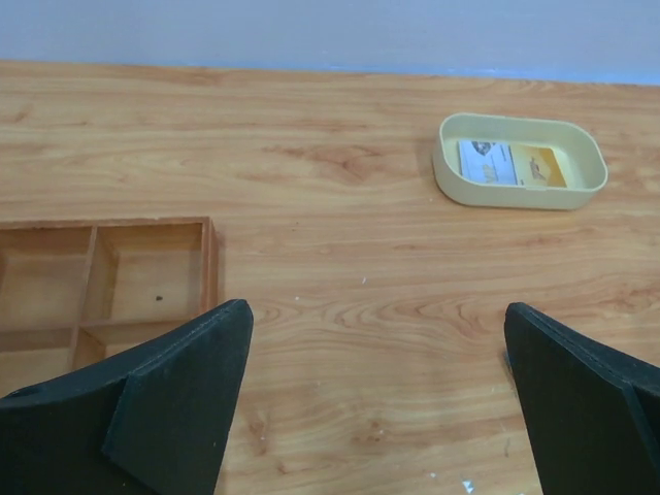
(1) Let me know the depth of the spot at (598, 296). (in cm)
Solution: The spot at (598, 296) sits about 42.8 cm away.
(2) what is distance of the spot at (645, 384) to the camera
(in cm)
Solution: 7.2 cm.
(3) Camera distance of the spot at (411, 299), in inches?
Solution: Roughly 16.2 in from the viewpoint.
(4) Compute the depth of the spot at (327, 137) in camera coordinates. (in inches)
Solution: About 20.0 in.
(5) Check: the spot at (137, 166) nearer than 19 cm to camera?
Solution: No
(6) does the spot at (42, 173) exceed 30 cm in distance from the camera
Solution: Yes
